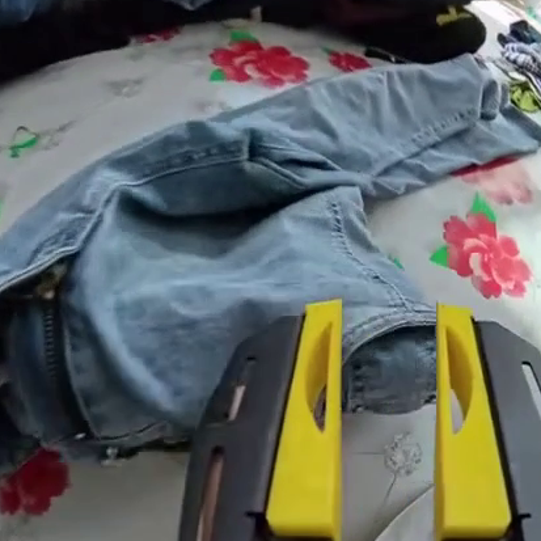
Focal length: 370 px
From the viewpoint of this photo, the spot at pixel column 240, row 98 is 0.587 meters away.
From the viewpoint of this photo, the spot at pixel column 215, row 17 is 0.700 meters away.
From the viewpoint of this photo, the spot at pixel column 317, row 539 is 0.058 meters away.
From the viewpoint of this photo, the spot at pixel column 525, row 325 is 0.419 meters away.
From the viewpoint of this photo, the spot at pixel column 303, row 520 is 0.060 meters away.
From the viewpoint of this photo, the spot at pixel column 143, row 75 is 0.582 meters away.
